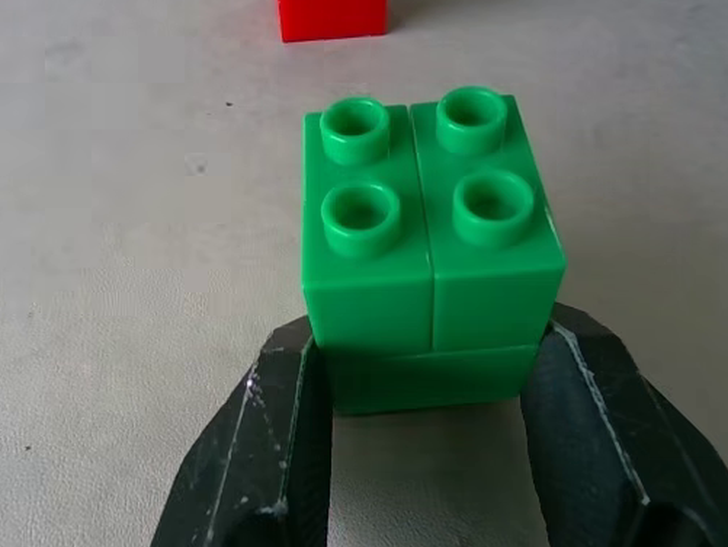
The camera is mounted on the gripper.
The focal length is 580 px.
Of pixel (525, 53) and pixel (442, 463), the shallower in depth is pixel (442, 463).
The scene depth at pixel (374, 227) is 7.3 cm.
Comparing pixel (148, 365) and pixel (709, 128), the smaller distance from the camera belongs to pixel (148, 365).
In the depth comparison of pixel (124, 57) and pixel (536, 329), the closer one is pixel (536, 329).
The estimated distance from pixel (442, 463) to pixel (148, 365) is 5.5 cm.
A string stretched from pixel (536, 329) to pixel (709, 128) would measure 10.0 cm.
The Euclidean distance from pixel (374, 227) to pixel (124, 57) measures 12.5 cm.
